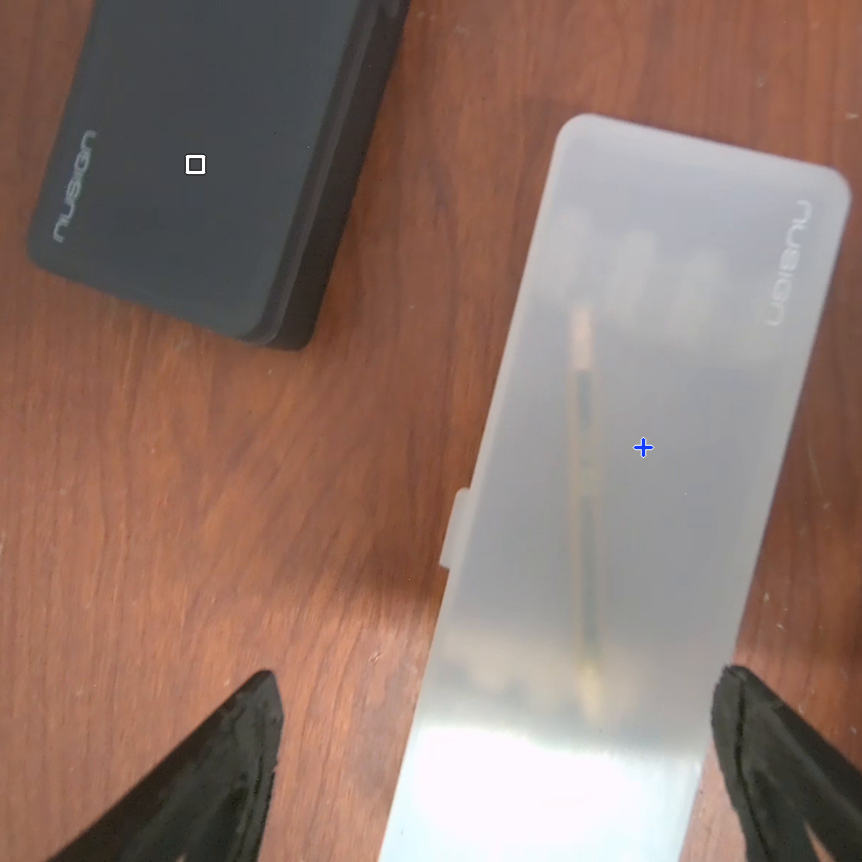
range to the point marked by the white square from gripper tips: 14.3 centimetres
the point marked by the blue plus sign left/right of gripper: Right
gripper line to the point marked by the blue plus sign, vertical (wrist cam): Up: 3.0 centimetres
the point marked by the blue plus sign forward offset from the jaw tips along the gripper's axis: 4.2 centimetres
